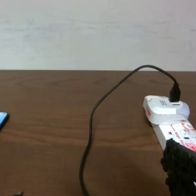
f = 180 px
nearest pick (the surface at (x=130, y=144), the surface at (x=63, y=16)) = surface at (x=130, y=144)
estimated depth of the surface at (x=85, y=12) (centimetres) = 53.0
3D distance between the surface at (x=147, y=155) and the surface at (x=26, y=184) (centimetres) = 20.2
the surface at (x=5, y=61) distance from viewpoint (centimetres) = 59.8
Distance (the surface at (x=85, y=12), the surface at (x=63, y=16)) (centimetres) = 7.1
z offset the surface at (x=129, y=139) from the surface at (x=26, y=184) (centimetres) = 9.6
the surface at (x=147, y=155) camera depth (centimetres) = 31.5
